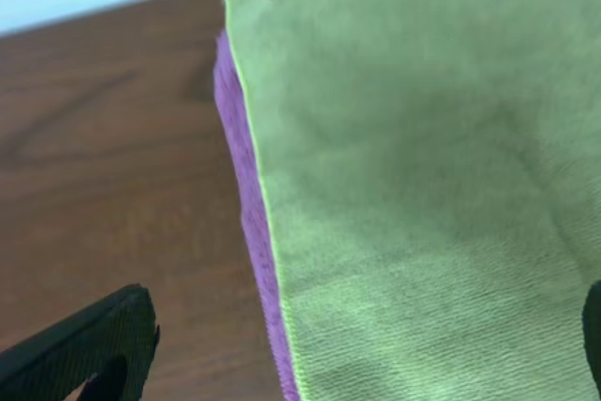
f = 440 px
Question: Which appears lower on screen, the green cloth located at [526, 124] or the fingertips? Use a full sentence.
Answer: In the frame, the fingertips appear lower than the green cloth located at [526, 124].

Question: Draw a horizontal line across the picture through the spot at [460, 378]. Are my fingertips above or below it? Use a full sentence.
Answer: The fingertips appear above the spot at [460, 378] in the picture.

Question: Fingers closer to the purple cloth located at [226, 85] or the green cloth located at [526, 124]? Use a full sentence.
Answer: Among the green cloth located at [526, 124] and the purple cloth located at [226, 85], the end effector's fingertips are closer to the green cloth.

